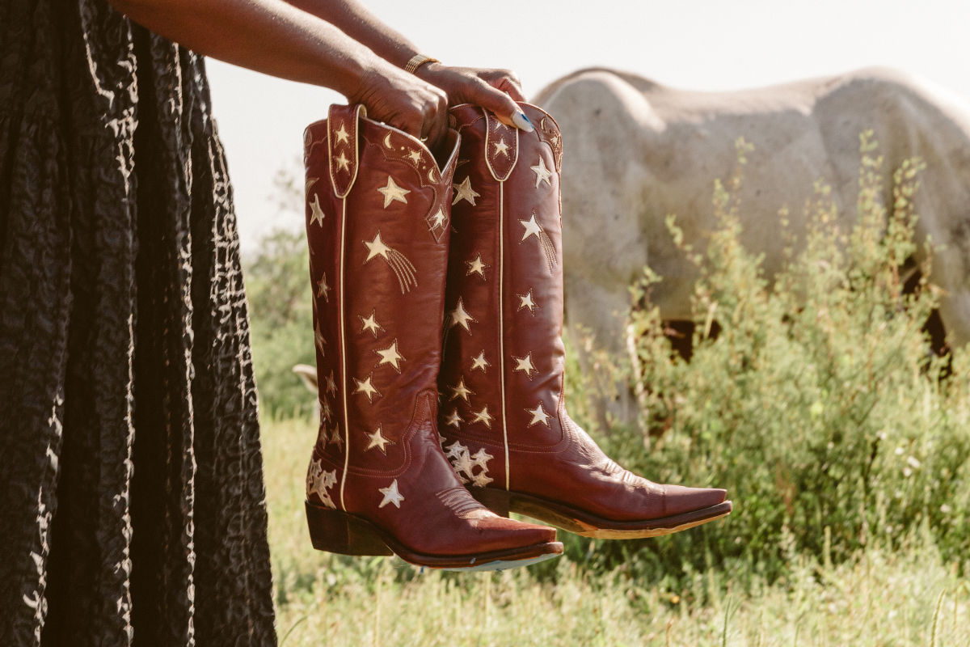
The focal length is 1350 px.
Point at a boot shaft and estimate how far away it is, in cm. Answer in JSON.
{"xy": [503, 297], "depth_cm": 131.4}
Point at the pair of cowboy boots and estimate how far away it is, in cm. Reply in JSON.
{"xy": [491, 361], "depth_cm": 131.6}
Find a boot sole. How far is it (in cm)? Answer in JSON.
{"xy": [592, 521], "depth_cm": 129.2}
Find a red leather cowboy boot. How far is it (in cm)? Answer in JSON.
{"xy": [390, 358], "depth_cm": 124.2}
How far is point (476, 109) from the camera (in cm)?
128.8
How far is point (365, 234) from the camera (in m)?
1.229
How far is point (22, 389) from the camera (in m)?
1.048
